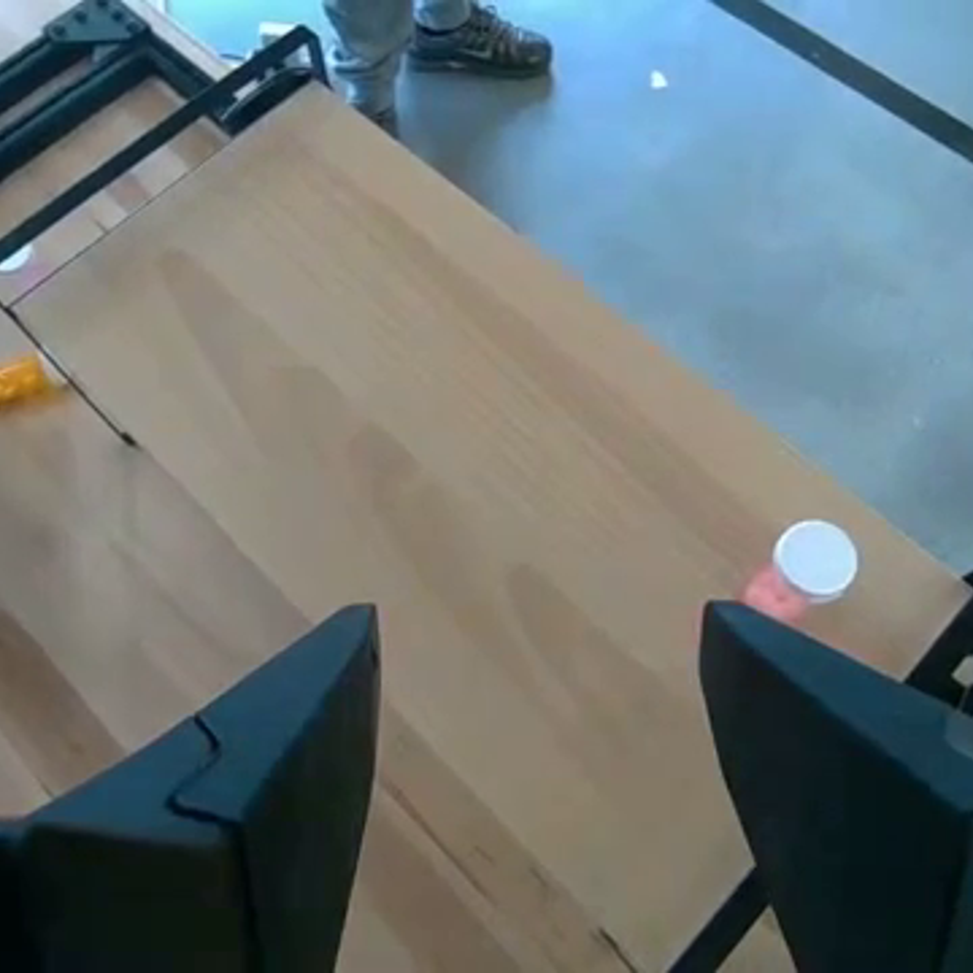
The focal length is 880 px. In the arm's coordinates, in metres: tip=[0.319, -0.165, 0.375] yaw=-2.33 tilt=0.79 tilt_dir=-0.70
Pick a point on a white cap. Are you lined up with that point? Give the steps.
White cap: pixel (812, 552)
Spot straight below the gripper: (540, 799)
Offset right in the picture ~ 0.092 m
Offset up in the picture ~ 0.073 m
Picture right, in the arm's axes = (cos(yaw), sin(yaw)) = (cos(-2.33), sin(-2.33)) = (-0.688, -0.725)
Picture up, in the arm's axes = (-sin(yaw), cos(yaw)) = (0.725, -0.688)
Move = offset right * picture right + offset up * picture up = 0.092 * (-0.688, -0.725) + 0.073 * (0.725, -0.688) = (-0.010, -0.117) m
Goal = tip + move = (0.319, -0.165) + (-0.010, -0.117) = (0.309, -0.282) m
Length of the move = sqrt((-0.010)**2 + (-0.117)**2) = 0.117 m
Lined up (within 0.02 m)? 0.117 >= 0.02, so no
